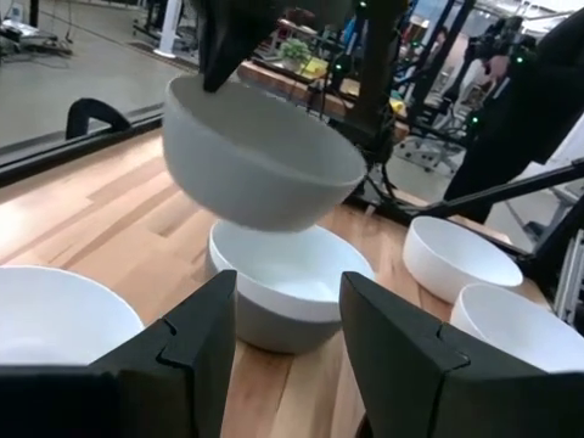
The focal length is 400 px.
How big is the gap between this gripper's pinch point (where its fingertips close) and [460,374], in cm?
5.6

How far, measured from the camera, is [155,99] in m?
3.286

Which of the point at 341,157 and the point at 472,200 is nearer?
the point at 341,157

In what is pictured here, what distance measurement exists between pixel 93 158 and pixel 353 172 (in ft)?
1.272

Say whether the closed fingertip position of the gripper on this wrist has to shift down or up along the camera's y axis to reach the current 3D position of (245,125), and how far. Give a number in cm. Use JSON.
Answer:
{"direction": "up", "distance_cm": 9.8}

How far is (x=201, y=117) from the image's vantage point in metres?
0.308

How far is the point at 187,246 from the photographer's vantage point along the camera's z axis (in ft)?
1.409

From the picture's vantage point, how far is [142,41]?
4549mm

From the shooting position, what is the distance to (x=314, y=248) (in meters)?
0.439

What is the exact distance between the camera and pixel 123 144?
59.0cm

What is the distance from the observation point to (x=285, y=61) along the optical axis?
182.5 centimetres

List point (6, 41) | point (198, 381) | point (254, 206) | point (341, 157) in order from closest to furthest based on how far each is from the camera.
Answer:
point (198, 381), point (254, 206), point (341, 157), point (6, 41)

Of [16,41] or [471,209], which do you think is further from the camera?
[16,41]

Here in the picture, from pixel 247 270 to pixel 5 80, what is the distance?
3.071 meters

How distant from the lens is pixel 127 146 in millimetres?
586

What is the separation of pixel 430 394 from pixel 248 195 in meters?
0.187

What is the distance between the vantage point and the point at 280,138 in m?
0.334

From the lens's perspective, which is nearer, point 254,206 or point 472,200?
point 254,206

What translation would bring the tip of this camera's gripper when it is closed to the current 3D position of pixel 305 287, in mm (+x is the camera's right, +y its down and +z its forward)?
(13, 54, 315)

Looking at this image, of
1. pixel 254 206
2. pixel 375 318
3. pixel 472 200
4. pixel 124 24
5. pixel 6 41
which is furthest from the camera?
pixel 124 24

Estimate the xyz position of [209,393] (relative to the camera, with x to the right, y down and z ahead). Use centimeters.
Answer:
(-1.5, 3.2, 7.0)

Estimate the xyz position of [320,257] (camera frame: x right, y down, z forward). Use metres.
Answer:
(0.030, 0.042, 0.437)

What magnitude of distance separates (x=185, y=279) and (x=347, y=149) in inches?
7.81

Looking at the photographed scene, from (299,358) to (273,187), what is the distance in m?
0.184

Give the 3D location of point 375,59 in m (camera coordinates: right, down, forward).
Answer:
(0.113, -0.220, 0.553)

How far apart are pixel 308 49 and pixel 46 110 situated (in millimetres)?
1758

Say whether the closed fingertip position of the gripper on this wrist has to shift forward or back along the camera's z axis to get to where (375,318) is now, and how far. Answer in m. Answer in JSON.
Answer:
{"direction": "back", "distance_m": 0.026}
